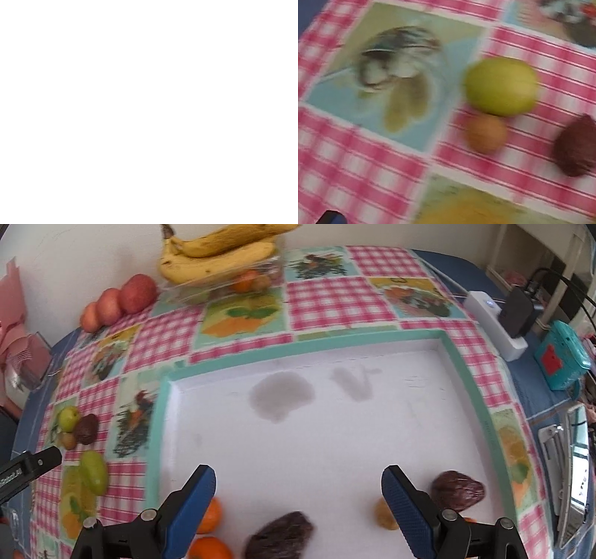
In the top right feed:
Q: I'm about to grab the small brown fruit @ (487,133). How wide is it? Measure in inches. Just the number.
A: 1.1
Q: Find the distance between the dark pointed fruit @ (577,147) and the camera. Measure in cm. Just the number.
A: 17.6
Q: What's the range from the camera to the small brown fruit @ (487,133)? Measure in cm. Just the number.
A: 19.0
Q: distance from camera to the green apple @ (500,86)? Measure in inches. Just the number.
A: 7.4
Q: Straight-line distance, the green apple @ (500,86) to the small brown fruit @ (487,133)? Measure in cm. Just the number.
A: 3.0
